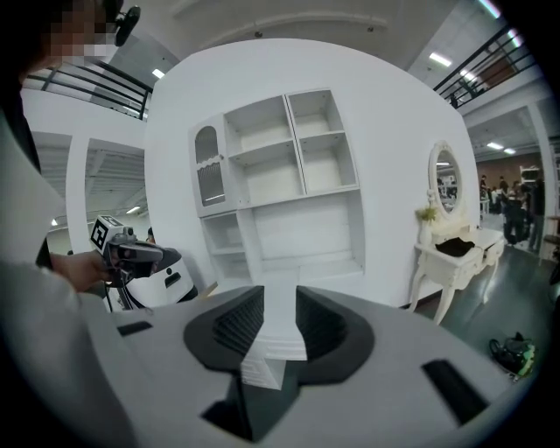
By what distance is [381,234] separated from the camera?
853 millimetres

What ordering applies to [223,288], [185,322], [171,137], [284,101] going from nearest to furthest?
[185,322] → [284,101] → [223,288] → [171,137]

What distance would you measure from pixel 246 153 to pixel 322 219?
2.151ft

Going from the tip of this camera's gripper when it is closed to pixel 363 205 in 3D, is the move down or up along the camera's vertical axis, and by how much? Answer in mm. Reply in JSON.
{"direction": "up", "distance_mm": 145}

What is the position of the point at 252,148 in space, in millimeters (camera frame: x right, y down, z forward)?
(-153, -415, 672)

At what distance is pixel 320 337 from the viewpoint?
74 millimetres

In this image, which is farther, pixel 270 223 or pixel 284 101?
pixel 270 223

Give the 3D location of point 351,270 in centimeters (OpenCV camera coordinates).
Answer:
(44.8, 30.2, 74.2)

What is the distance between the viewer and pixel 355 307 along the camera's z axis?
0.067 meters

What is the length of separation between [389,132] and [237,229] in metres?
1.432

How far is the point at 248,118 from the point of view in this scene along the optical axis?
2.497 ft

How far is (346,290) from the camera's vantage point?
0.605 m

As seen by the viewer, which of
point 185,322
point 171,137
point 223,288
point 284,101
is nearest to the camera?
point 185,322

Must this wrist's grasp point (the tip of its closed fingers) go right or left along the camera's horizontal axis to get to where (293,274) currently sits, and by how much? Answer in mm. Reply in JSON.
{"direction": "right", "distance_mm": 103}

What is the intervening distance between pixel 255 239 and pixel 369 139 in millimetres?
1123

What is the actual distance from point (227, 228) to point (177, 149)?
0.975m

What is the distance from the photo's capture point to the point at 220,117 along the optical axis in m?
0.660

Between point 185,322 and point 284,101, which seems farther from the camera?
point 284,101

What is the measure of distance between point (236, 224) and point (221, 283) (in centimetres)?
46.3

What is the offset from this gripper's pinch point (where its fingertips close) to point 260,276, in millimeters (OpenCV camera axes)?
(-135, 343, 810)

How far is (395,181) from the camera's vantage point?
2.540 feet

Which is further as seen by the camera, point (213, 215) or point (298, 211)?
point (298, 211)

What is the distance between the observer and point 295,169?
882mm

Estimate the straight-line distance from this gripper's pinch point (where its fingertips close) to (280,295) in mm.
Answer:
677

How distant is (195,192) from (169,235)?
2.789 ft

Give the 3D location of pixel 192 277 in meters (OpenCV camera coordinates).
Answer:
(-0.926, 0.590, 1.201)

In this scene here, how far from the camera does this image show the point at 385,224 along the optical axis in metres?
0.838
